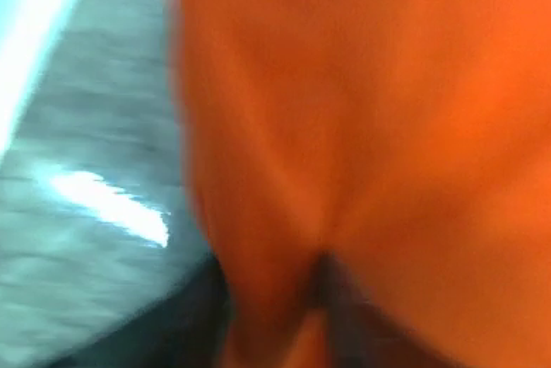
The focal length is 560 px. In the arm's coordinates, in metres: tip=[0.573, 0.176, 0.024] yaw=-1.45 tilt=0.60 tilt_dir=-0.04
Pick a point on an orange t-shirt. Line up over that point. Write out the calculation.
Orange t-shirt: pixel (454, 111)
Spot straight below the gripper: (274, 264)
Offset right in the picture: about 0.043 m
Offset up in the picture: about 0.041 m
Picture right, in the arm's axes = (cos(yaw), sin(yaw)) = (cos(-1.45), sin(-1.45)) = (0.121, -0.993)
Picture up, in the arm's axes = (-sin(yaw), cos(yaw)) = (0.993, 0.121)
Move = offset right * picture right + offset up * picture up = 0.043 * (0.121, -0.993) + 0.041 * (0.993, 0.121) = (0.046, -0.038) m
New position = tip + move = (0.573, 0.176) + (0.046, -0.038) = (0.619, 0.138) m
Distance to move = sqrt(0.046^2 + (-0.038)^2) = 0.060 m
Lined up before moving (within 0.02 m)? 0.060 >= 0.02, so no
